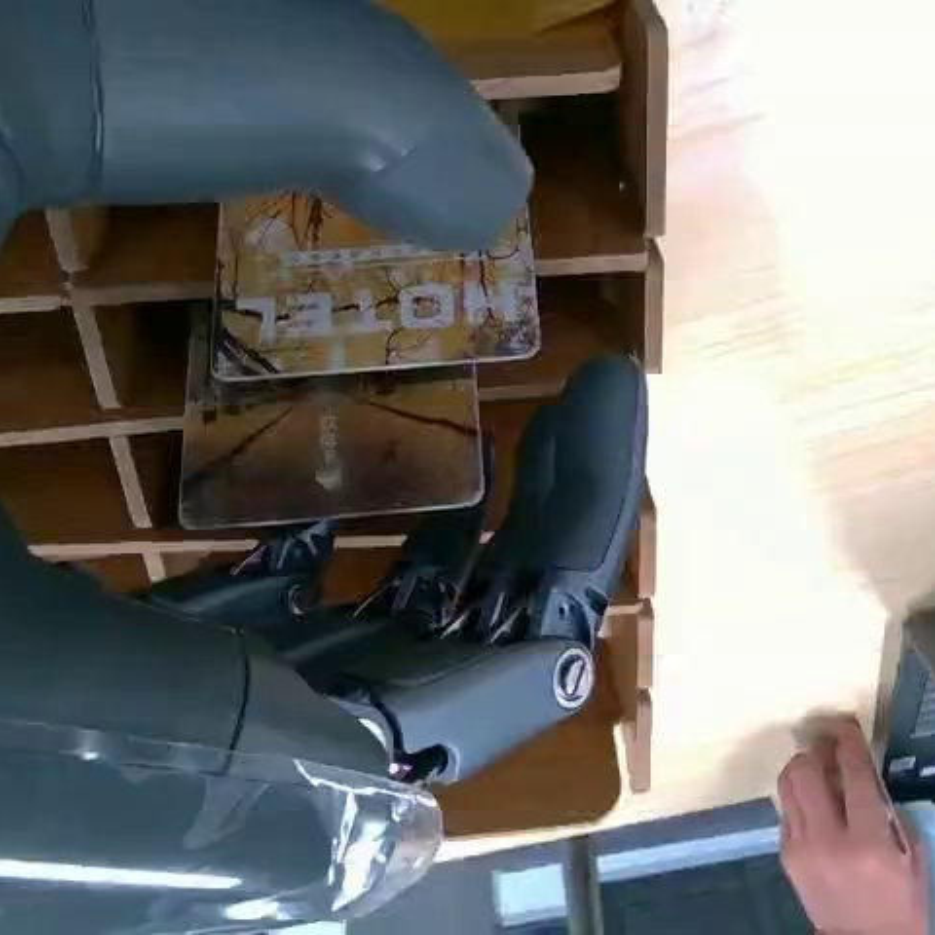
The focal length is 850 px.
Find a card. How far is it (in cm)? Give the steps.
Location: (341, 302)
Endpoints: (218, 290), (533, 267)
Span in the image = sqrt((533 - 218)^2 + (290 - 267)^2) = 316 px
Physical span ≈ 5.3 cm
Distance = focal length * physical span / span in the image = 850 * 5.3 / 316 = 14.3 cm
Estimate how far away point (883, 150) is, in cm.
22.4
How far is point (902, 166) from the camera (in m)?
0.228
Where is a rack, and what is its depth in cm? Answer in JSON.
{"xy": [581, 67], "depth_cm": 14.4}
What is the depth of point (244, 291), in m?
0.142
